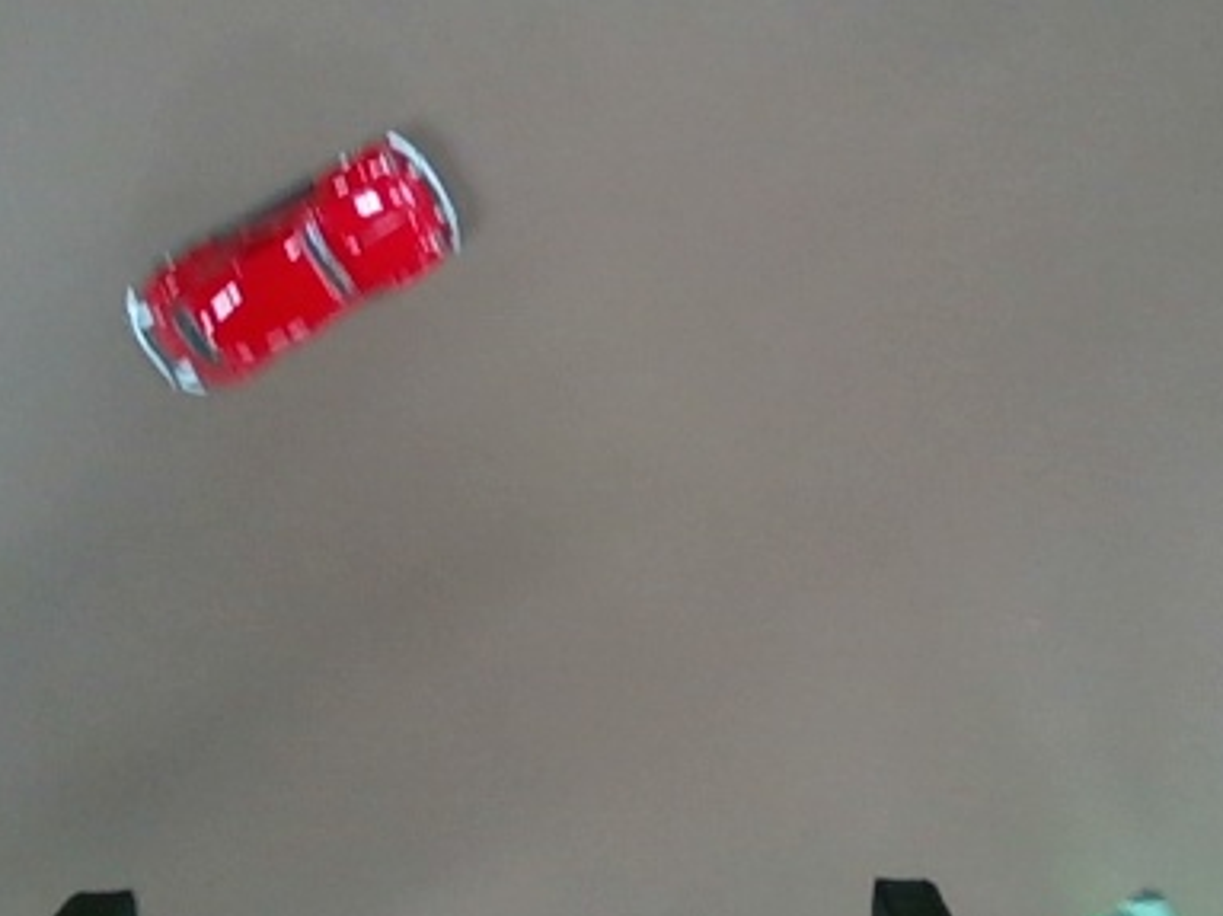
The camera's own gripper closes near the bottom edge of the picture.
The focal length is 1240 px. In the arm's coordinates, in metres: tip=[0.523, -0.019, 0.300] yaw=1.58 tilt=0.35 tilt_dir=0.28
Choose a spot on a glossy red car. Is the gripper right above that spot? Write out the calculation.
Glossy red car: at (231, 301)
Spot straight below the gripper: (472, 267)
Gap right in the picture ≈ -0.080 m
Gap up in the picture ≈ 0.000 m
Picture right, in the arm's axes = (cos(yaw), sin(yaw)) = (cos(1.58), sin(1.58)) = (-0.009, 1.000)
Picture up, in the arm's axes = (-sin(yaw), cos(yaw)) = (-1.000, -0.009)
Move = gap right × picture right + gap up × picture up = -0.080 × (-0.009, 1.000) + 0.000 × (-1.000, -0.009) = (0.001, -0.080) m
Goal = tip + move = (0.523, -0.019) + (0.001, -0.080) = (0.524, -0.099) m
Length of the move = √(0.001² + (-0.080)²) = 0.080 m
Lined up (within 0.02 m)? 0.080 ≥ 0.02, so no
